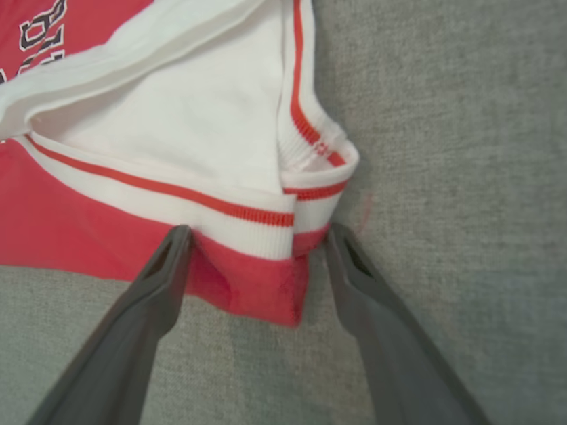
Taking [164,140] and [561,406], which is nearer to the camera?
[561,406]

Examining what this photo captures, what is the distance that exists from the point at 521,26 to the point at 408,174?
0.136ft

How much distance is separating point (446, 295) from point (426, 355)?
0.021 metres

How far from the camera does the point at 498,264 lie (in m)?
0.080

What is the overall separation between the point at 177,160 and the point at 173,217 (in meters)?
0.019

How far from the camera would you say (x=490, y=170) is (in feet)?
0.267

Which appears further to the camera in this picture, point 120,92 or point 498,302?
point 120,92

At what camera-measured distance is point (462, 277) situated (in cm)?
8.3

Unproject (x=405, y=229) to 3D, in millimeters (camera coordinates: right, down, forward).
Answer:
(30, 4, 88)

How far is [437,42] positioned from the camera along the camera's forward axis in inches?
3.47

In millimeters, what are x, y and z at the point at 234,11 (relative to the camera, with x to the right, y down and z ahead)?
(-15, -63, 101)

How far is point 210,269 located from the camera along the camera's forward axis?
10.5 centimetres

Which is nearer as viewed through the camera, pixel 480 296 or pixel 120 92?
pixel 480 296

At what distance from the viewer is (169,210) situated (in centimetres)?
10.7

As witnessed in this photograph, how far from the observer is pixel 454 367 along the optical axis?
0.083m

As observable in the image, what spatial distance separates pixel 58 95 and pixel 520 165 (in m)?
0.146

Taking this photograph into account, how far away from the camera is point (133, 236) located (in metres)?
0.117

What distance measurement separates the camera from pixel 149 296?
0.075 m

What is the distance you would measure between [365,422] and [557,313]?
5.2cm

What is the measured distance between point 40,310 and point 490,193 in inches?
8.05

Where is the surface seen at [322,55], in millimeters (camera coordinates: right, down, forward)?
(12, -47, 101)
